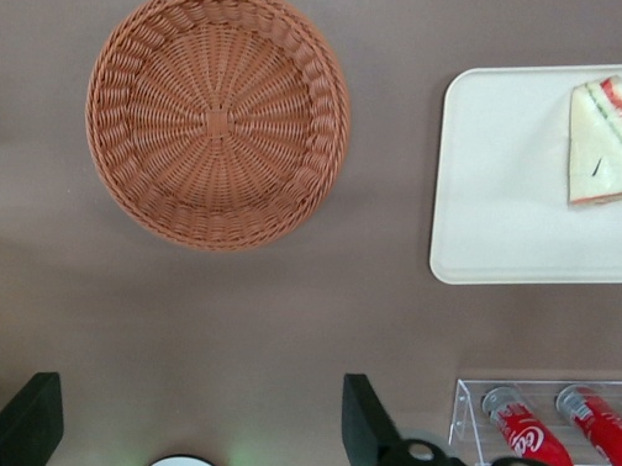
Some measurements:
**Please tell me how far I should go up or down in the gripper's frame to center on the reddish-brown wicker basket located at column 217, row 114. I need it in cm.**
Up 11.9 centimetres.

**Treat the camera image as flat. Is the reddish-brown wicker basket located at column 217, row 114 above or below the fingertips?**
Above.

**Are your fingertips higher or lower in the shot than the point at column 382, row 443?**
Higher.

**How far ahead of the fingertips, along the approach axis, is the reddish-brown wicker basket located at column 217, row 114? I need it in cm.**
Approx. 43.0 centimetres.

